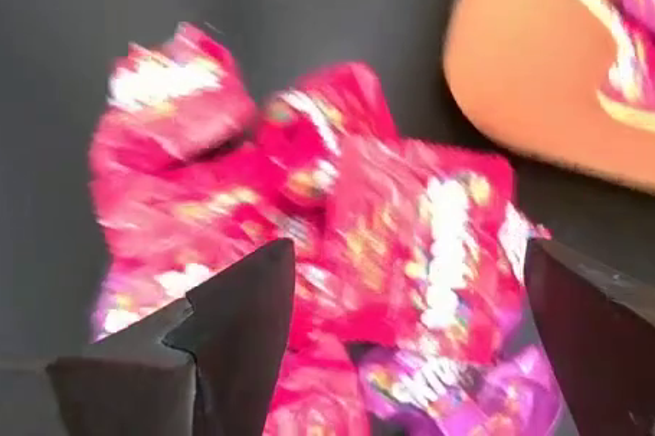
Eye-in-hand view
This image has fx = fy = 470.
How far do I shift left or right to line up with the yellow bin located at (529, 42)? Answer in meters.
Right 0.04 m.
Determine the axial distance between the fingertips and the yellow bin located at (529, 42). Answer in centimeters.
Around 5 cm.
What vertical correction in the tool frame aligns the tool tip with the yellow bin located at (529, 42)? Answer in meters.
Up 0.04 m.
